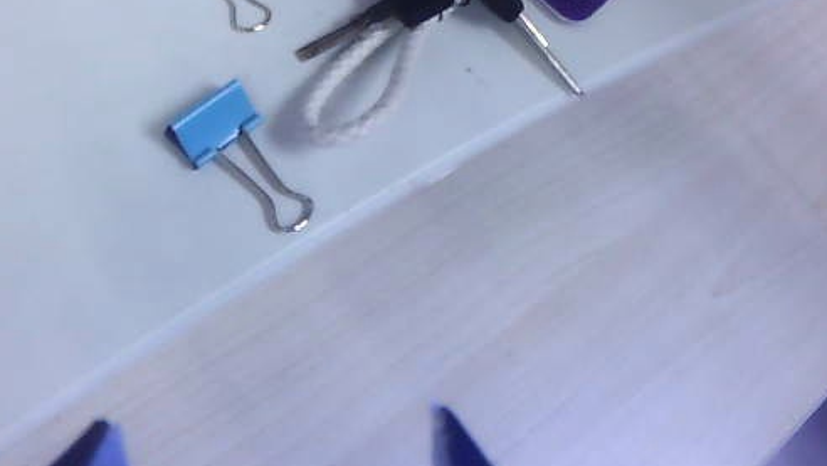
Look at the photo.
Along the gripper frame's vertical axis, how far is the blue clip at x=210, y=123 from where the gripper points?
Down: 0.029 m.

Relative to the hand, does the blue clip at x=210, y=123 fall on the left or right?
Left.

